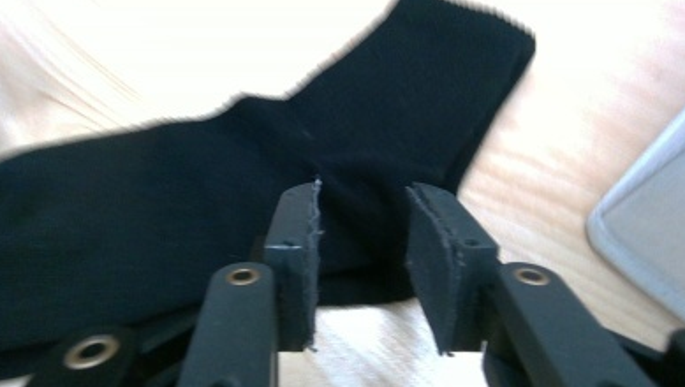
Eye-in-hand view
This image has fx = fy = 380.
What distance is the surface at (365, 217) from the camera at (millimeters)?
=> 139
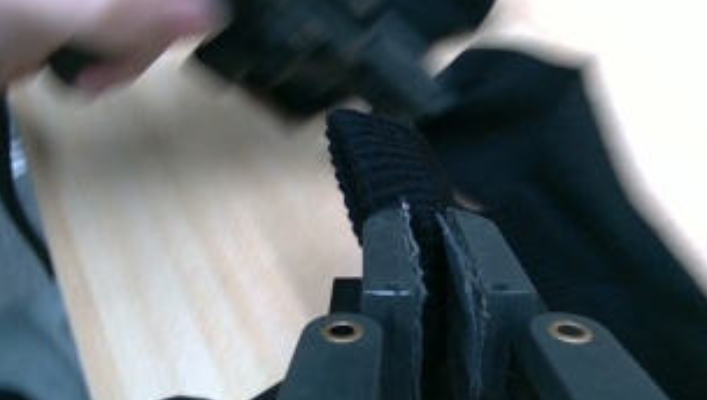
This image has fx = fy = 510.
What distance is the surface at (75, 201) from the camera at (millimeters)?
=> 225
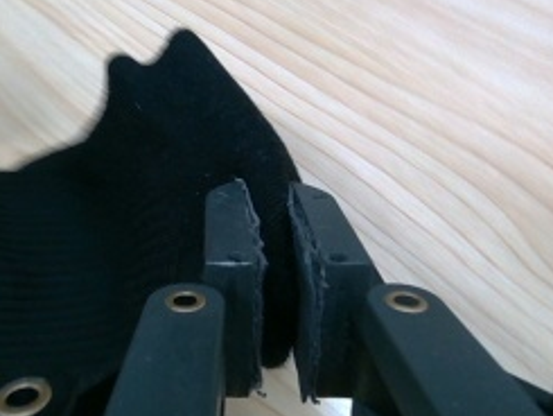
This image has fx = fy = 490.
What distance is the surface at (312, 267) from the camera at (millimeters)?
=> 82
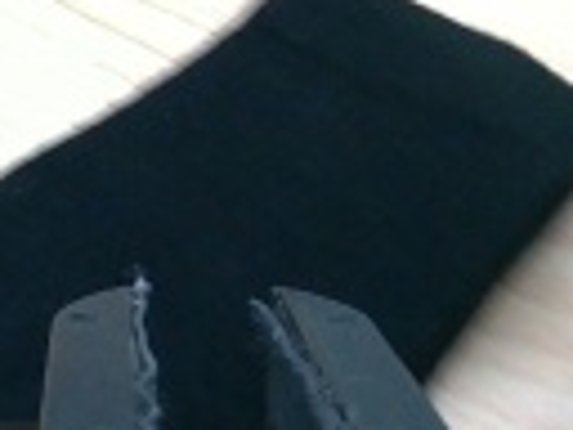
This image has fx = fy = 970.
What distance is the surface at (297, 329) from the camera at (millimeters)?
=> 98
